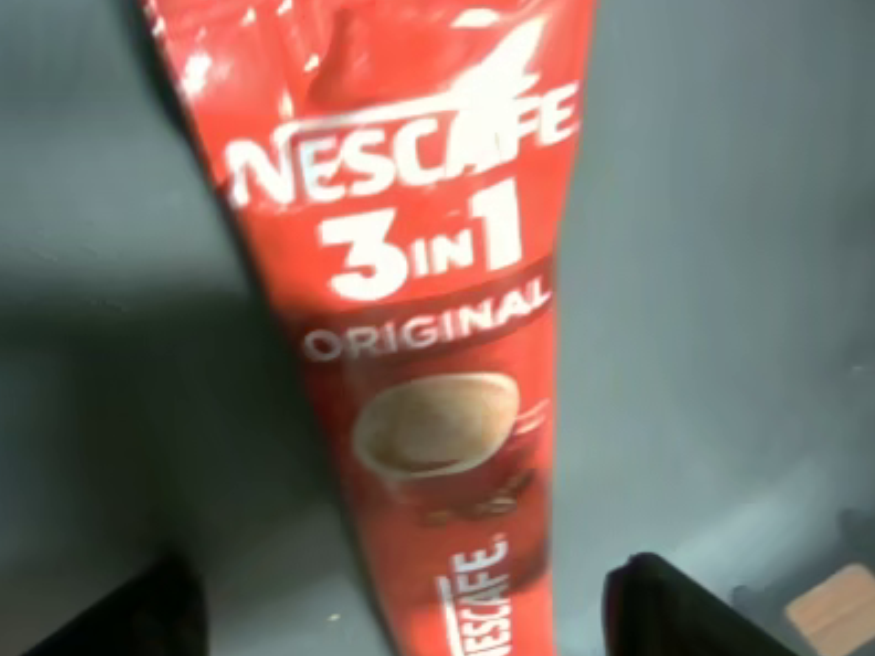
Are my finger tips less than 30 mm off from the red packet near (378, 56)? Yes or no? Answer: No.
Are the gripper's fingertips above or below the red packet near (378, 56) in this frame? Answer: Below.
